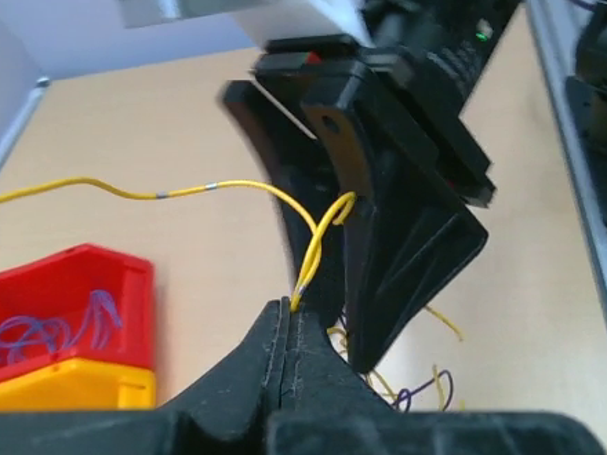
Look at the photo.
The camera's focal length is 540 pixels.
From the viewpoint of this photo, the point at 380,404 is 8 centimetres away.
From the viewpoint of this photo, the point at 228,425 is 7 centimetres away.
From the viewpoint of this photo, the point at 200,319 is 51 centimetres away.
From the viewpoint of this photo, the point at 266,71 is 20 centimetres away.
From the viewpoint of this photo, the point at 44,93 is 86 centimetres away.
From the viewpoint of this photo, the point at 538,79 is 60 centimetres away.
